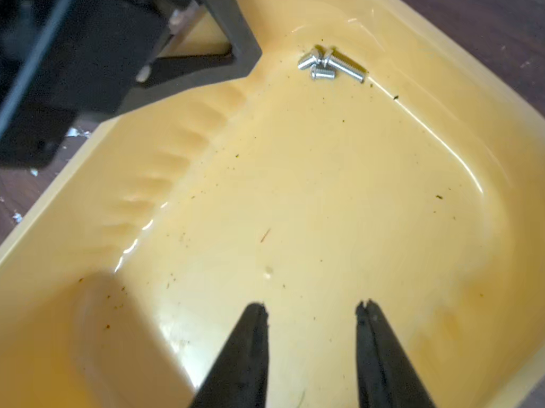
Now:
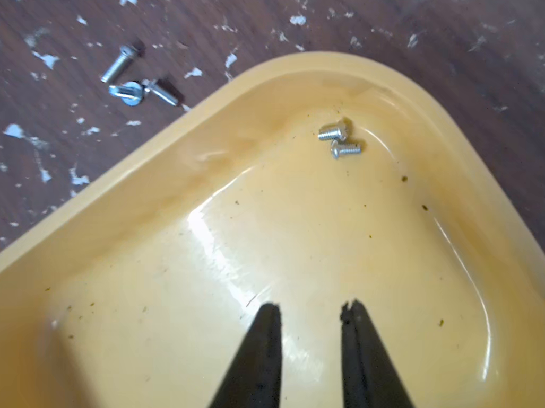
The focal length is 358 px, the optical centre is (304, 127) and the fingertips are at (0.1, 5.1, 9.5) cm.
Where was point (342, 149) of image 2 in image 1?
[319, 73]
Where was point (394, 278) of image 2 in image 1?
[383, 175]
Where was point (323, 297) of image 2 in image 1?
[325, 212]
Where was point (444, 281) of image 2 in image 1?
[425, 163]
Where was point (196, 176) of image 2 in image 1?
[194, 137]
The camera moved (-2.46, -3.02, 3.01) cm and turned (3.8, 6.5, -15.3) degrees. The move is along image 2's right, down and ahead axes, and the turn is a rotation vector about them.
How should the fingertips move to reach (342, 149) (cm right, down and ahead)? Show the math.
Match in image 1: (319, 73)
Lens distortion: small, but non-square pixels can throw off triangulation
Depth ≈ 16.8 cm
Right of the camera = (x - centre x) * depth / focal length = (342 - 304) * 16.8 / 358 = 1.8 cm
Down from the camera = (y - centre y) * depth / focal length = (149 - 127) * 16.8 / 358 = 1.0 cm
From the fingertips = (right, down, depth) - fingertips = (1.8, 1.0, 16.8) - (0.1, 5.1, 9.5) = (1.7, -4.1, 7.3) cm
Between the fingers? no
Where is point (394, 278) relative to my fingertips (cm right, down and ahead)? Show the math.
Match in image 1: (383, 175)
Lens distortion: small, but non-square pixels can throw off triangulation
Depth ≈ 16.3 cm
Right of the camera ≈ 4.1 cm
Down from the camera ≈ 6.4 cm
From the fingertips = (right, down, depth) - fingertips = (4.1, 6.4, 16.3) - (0.1, 5.1, 9.5) = (4.0, 1.3, 6.8) cm
Between the fingers? no
